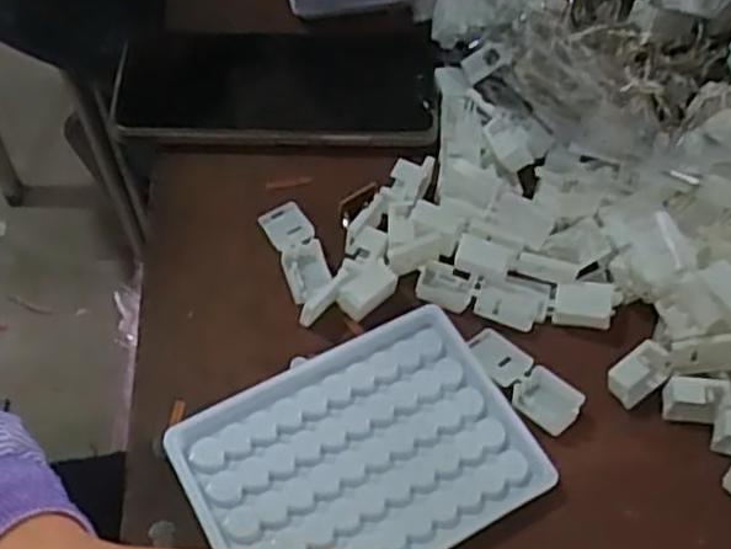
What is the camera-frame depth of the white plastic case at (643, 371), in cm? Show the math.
Opposite edges: (612, 395), (667, 352)
Actual size across the view ≈ 3.0 cm
Size in pixels = √((667 − 612)² + (395 − 352)²) = 70 px
Focal length ≈ 800 px
Distance from the camera = focal length × actual size ÷ size in pixels = 800 × 3.0 ÷ 70 = 34.3 cm
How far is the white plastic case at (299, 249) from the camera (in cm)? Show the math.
Opposite edges: (277, 206), (318, 295)
Actual size across the view ≈ 4.6 cm
Size in pixels = √((318 − 277)² + (295 − 206)²) = 98 px
Distance from the camera = focal length × actual size ÷ size in pixels = 800 × 4.6 ÷ 98 = 37.6 cm
